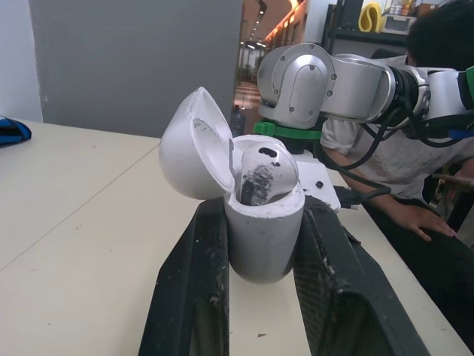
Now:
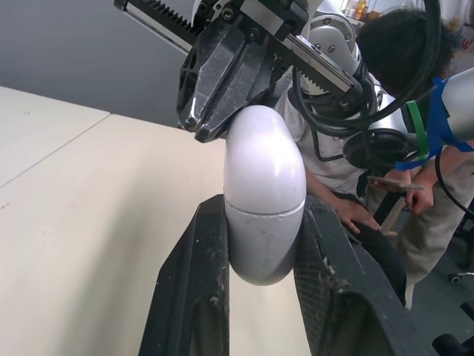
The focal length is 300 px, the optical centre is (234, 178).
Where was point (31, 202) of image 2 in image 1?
[99, 223]
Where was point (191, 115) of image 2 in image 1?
moved
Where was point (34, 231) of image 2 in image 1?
[103, 248]
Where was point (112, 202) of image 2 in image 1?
[168, 220]
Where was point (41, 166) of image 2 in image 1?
[106, 191]
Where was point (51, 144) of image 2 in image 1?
[114, 171]
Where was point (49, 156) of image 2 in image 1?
[112, 182]
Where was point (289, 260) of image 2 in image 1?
on the gripper
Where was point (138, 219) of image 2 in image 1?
hidden
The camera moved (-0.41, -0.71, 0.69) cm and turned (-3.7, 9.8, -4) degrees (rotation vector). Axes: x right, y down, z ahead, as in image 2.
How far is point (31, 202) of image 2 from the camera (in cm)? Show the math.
Same point in image 1: (99, 223)
Lens distortion: small
Corrected for the turn = (99, 223) rotated by (3.7, -9.8, 4) degrees = (30, 195)
Parallax in y = 195 - 202 = -7 px, too small to triangulate
Depth by eye ~ 30.2 cm
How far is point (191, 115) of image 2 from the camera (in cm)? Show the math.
Same point in image 1: it moved, so can't triangulate
Depth by eye ~ 8.2 cm
